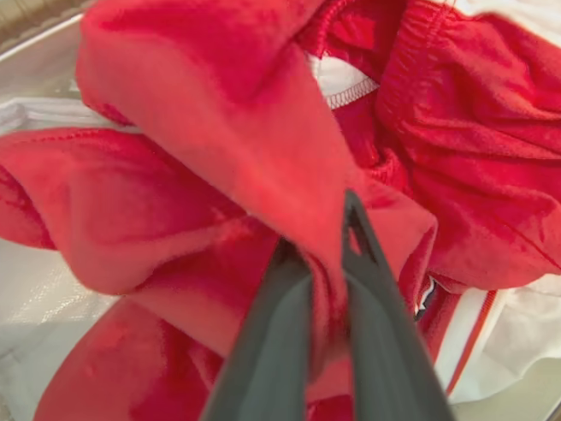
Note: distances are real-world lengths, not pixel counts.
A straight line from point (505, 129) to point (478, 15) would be 4.8 centimeters long.
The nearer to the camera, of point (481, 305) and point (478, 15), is point (478, 15).
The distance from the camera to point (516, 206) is 17.3 centimeters.
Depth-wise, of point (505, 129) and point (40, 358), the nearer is point (505, 129).
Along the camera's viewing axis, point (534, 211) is 16.9 centimeters out.
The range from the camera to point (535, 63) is 14.8 centimeters.
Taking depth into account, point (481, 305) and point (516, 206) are 4.8 centimeters apart.
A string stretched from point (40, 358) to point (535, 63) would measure 24.0 centimeters.
